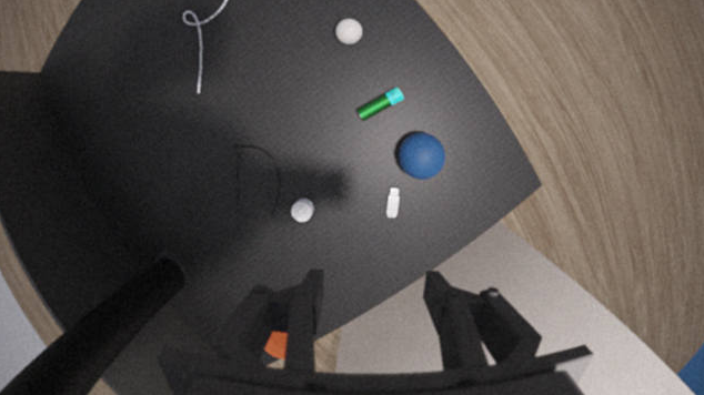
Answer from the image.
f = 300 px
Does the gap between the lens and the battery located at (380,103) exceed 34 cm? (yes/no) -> Yes
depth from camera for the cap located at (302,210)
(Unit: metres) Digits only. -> 0.462
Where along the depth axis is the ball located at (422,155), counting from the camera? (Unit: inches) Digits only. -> 15.3
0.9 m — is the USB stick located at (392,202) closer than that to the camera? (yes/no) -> Yes
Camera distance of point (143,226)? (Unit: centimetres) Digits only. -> 51.4
